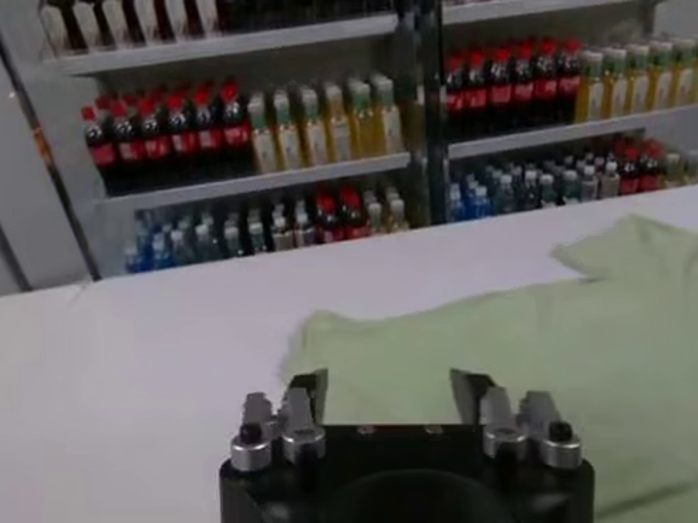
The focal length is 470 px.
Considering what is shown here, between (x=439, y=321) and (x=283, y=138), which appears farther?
(x=283, y=138)

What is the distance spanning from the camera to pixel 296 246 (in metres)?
1.436

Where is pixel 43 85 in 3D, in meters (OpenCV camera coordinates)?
(-0.750, -0.431, 1.170)

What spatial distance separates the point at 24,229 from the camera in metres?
1.923

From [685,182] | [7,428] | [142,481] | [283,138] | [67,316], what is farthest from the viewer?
[685,182]

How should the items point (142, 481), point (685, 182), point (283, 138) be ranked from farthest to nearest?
point (685, 182) > point (283, 138) > point (142, 481)

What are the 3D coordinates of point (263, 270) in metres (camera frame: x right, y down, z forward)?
(-0.115, 0.013, 0.641)

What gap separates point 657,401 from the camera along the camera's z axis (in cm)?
36.1

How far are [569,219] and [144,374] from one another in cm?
58.3

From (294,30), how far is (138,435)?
1.075m

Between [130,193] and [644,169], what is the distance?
1.563 m

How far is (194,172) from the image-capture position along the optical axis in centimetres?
132.8

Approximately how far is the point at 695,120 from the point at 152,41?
65.62 inches

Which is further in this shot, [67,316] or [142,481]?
[67,316]

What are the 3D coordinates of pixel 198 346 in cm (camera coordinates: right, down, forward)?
(-16.2, 9.1, 50.8)

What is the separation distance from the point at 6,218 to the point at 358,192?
1442 mm

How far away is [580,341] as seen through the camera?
434 mm

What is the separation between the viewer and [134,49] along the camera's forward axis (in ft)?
3.897

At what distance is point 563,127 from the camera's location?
138.2 centimetres

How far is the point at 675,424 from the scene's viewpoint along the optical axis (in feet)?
1.117

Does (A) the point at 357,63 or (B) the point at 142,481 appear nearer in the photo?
(B) the point at 142,481

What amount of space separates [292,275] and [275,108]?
31.95 inches

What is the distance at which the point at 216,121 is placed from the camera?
128.9 cm
